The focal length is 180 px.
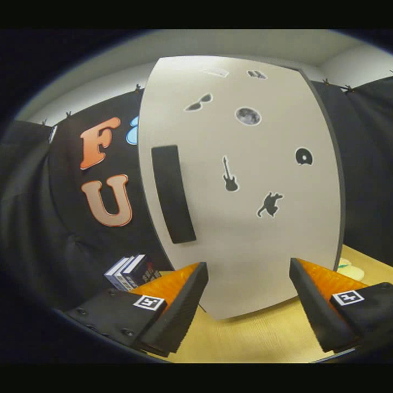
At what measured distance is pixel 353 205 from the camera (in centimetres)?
73.7

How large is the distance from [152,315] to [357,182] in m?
1.160

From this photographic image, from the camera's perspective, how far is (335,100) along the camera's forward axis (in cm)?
69.5

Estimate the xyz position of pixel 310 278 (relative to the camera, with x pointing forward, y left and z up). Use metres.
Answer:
(0.089, -0.072, -0.065)

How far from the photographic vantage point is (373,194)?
0.688 m

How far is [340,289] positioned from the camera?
65 mm

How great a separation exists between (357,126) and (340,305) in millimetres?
1242

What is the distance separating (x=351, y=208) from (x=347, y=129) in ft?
1.827

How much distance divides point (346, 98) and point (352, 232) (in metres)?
1.024

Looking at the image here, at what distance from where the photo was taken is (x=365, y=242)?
72.1 cm

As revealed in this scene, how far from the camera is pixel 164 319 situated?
0.069 metres

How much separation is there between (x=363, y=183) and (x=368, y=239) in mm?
438

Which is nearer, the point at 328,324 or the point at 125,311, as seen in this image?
the point at 328,324

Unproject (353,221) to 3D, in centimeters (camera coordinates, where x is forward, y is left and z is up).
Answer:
(74.3, -90.5, -16.5)

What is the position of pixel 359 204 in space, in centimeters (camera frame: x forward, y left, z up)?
(72.6, -93.8, -4.4)

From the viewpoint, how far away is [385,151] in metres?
0.574

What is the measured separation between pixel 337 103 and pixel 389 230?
3.254 feet

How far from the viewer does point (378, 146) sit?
0.608m

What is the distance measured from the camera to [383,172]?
1.985 ft
